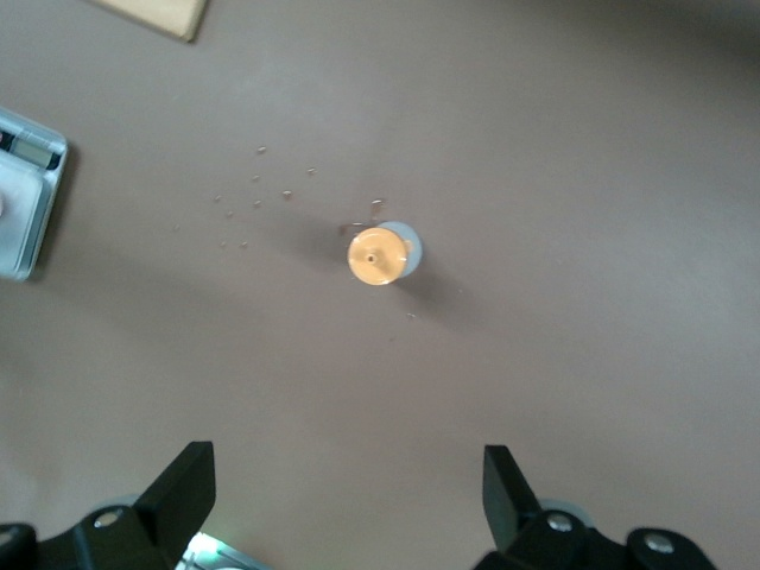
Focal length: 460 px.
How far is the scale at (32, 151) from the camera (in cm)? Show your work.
Actual size ≈ 18.8 cm
Edges: (33, 122), (33, 266)
Apparent size = 266 - 122 = 144 px
Depth = focal length · actual size / apparent size = 460 · 18.8 / 144 = 60.1 cm
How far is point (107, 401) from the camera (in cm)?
64.8
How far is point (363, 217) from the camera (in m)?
0.577
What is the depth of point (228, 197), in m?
0.593
